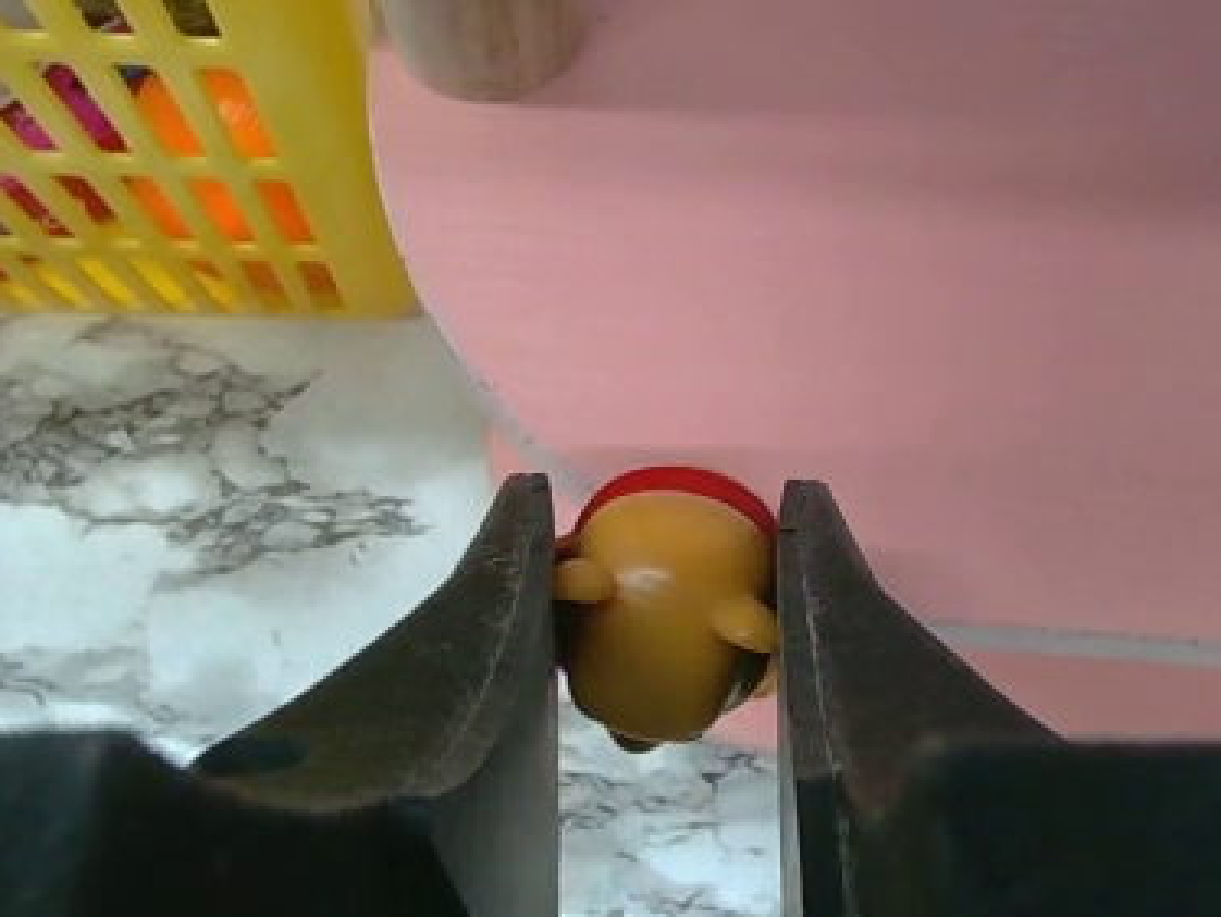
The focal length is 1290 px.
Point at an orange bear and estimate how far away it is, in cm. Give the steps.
Pixel: (657, 641)
Edge pixels: (663, 468), (671, 742)
Apparent size = sqrt((671 - 663)**2 + (742 - 468)**2) = 274 px
Actual size ~ 2.9 cm
Depth = focal length * actual size / apparent size = 1290 * 2.9 / 274 = 13.7 cm
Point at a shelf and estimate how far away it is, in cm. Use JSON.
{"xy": [1154, 47], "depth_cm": 20.4}
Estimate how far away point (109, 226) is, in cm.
31.7
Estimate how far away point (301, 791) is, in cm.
6.8
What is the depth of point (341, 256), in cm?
32.4
